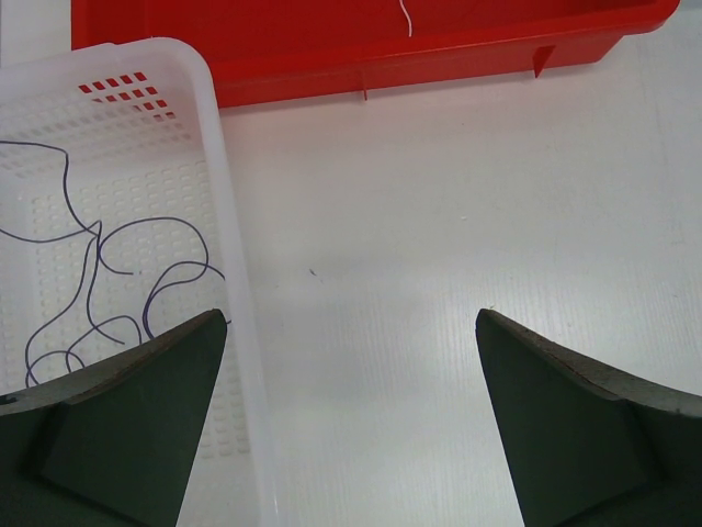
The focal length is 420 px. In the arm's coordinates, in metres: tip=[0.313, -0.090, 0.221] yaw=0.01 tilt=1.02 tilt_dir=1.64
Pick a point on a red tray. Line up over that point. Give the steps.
Red tray: pixel (490, 43)
Going straight down, the gripper lands at: (364, 330)
Gap right in the picture ≈ 0.095 m
Gap up in the picture ≈ 0.194 m
Picture right, in the arm's axes = (cos(yaw), sin(yaw)) = (cos(0.01), sin(0.01)) = (1.000, 0.010)
Picture up, in the arm's axes = (-sin(yaw), cos(yaw)) = (-0.010, 1.000)
Move = gap right × picture right + gap up × picture up = 0.095 × (1.000, 0.010) + 0.194 × (-0.010, 1.000) = (0.093, 0.195) m
Goal = tip + move = (0.313, -0.090) + (0.093, 0.195) = (0.406, 0.105) m
Length of the move = √(0.093² + 0.195²) = 0.216 m
Already lined up (within 0.02 m)? 0.216 ≥ 0.02, so no
